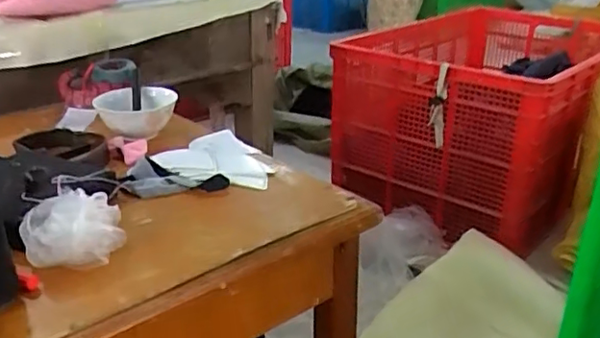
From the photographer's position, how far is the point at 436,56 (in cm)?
224.0

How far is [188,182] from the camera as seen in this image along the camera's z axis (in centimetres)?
75.7

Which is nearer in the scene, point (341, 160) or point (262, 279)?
point (262, 279)

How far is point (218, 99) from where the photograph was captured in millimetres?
1445

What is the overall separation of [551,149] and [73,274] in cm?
127.2

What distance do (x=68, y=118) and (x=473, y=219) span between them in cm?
113.7

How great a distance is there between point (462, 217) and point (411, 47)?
30.22 inches

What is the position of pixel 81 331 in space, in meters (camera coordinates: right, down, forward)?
(-0.183, 0.136, 0.500)

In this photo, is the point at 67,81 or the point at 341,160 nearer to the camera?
the point at 67,81

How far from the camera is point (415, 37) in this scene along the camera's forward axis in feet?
7.36

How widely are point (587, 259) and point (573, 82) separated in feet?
3.08

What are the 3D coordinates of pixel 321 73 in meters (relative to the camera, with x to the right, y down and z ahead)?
(0.092, -0.406, 2.544)

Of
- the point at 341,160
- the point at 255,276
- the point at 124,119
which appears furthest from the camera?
the point at 341,160

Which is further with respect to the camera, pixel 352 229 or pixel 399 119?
pixel 399 119

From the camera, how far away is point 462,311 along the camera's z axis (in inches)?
56.85

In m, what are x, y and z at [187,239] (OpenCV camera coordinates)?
(-0.116, 0.073, 0.615)

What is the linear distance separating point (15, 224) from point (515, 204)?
125.9 centimetres

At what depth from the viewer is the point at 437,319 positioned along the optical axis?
1399mm

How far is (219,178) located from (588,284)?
0.49m

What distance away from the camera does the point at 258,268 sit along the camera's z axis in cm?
61.4

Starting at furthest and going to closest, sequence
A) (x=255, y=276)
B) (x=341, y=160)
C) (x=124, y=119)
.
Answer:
(x=341, y=160) → (x=124, y=119) → (x=255, y=276)

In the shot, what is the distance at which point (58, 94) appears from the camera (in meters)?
1.03

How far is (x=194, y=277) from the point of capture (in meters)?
0.57
